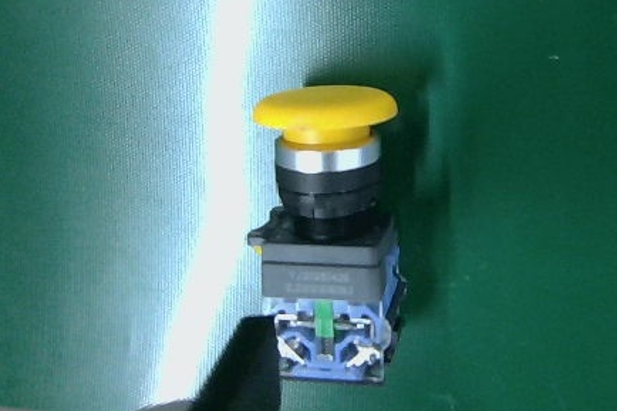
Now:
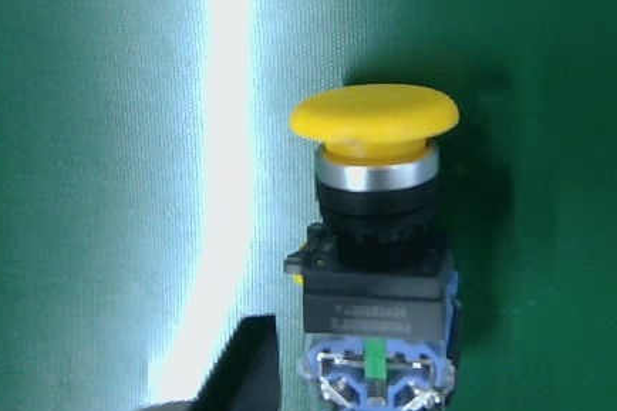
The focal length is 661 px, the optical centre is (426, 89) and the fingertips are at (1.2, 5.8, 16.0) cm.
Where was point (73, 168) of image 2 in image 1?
[73, 160]
